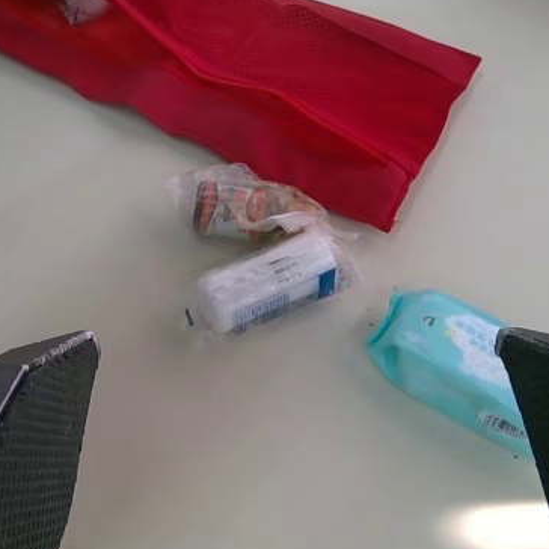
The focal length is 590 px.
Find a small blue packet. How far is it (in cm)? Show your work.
Location: (433, 347)
Edges: (442, 411), (494, 318)
Apparent size = sqrt((494 - 442)^2 + (411 - 318)^2) = 107 px
Real size ≈ 5.0 cm
Depth = focal length * real size / apparent size = 590 * 5.0 / 107 = 27.6 cm
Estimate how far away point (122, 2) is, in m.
0.376
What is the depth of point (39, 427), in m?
0.076
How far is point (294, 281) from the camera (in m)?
0.286
